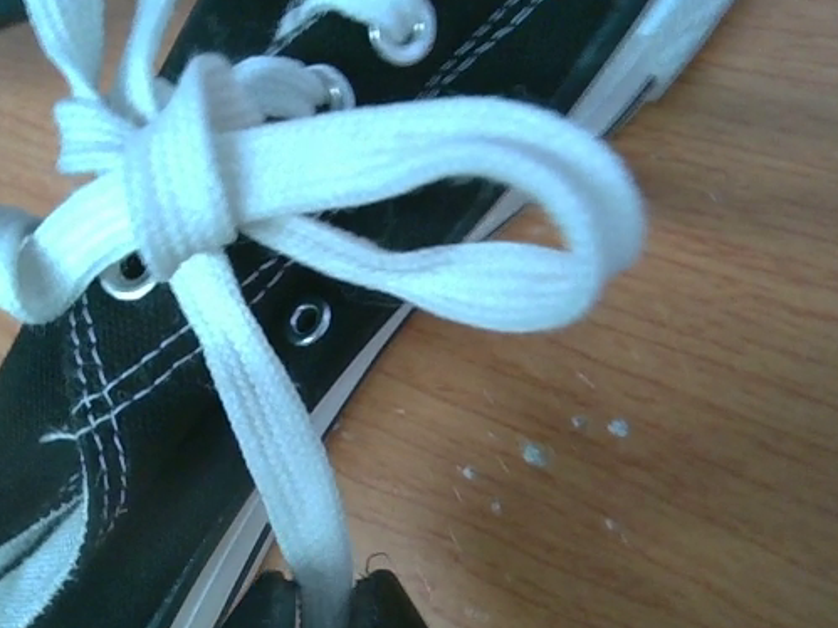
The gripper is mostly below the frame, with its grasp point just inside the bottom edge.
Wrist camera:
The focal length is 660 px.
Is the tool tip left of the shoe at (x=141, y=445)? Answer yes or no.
No.
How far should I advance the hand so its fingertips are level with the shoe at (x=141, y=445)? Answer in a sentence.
To be level with the shoe at (x=141, y=445), the gripper must still advance 8 millimeters.
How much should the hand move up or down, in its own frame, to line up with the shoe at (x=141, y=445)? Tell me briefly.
The gripper should go 23 millimeters up.
